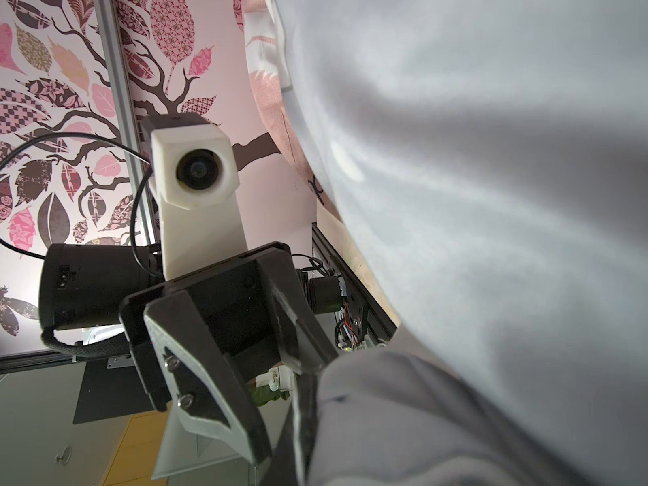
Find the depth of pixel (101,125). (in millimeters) It's 593 mm away.
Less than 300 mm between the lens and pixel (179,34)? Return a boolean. False
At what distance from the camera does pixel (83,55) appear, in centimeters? 55.3 cm from the camera.
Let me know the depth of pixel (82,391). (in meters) 0.773 m, roughly.
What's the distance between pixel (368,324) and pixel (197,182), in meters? They're about 0.376 m apart.
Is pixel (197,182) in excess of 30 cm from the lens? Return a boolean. False
